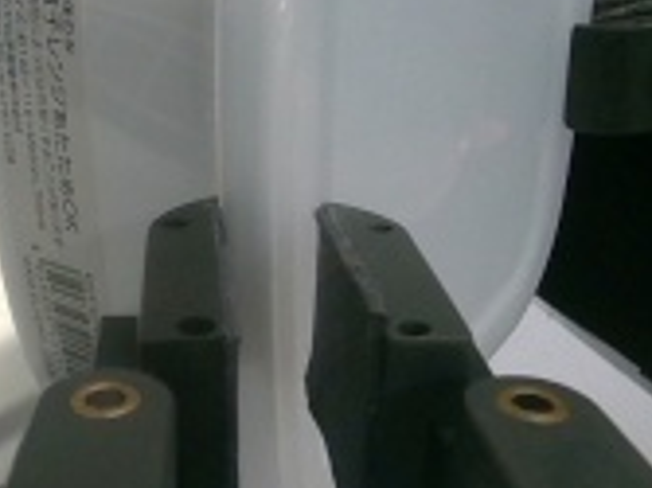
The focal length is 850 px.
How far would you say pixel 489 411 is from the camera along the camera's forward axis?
0.077 m

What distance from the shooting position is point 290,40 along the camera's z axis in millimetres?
121

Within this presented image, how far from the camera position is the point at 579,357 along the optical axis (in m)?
0.613

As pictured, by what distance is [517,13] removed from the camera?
19.3 centimetres

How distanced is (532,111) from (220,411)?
5.68 inches

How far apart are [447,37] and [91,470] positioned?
0.454ft

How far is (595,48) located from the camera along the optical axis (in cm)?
19.6

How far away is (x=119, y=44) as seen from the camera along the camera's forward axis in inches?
5.62

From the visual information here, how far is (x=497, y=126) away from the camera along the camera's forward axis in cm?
20.0

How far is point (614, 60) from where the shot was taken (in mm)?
194

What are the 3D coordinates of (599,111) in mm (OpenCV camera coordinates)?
(60, -29, 200)

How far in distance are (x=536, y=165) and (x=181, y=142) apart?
0.346ft

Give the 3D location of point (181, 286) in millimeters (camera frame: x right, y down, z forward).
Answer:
(-16, 5, 94)

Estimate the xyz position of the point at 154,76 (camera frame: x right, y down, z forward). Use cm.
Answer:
(-2.9, -2.8, 14.0)

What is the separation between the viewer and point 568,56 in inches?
8.11

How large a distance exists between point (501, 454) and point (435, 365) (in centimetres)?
1.5

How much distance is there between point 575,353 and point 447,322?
55.7cm

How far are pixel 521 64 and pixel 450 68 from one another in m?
0.023
